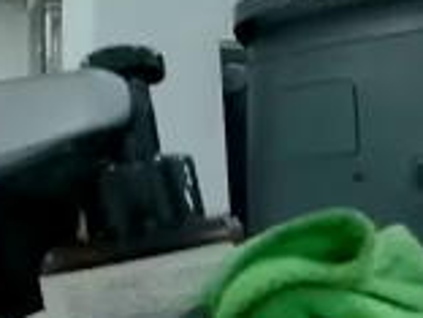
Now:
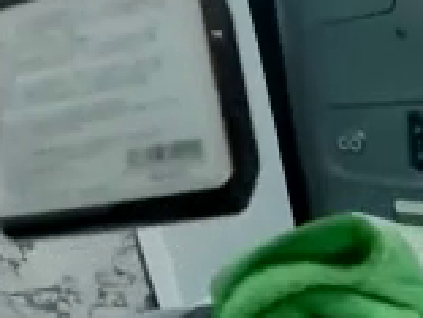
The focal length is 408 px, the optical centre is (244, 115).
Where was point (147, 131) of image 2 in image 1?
out of view
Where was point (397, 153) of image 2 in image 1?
hidden
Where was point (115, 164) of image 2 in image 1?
out of view
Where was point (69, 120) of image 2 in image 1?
out of view
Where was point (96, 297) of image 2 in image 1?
out of view
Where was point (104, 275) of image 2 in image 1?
out of view
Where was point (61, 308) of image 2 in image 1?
out of view
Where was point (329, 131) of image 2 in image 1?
hidden
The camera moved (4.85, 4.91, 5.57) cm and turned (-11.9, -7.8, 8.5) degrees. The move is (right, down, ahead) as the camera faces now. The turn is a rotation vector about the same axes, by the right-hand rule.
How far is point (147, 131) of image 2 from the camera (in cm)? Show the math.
In image 1: out of view, so can't triangulate
Depth ≈ 9.7 cm
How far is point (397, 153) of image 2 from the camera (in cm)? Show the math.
In image 1: hidden, so can't triangulate
Depth ≈ 58.1 cm
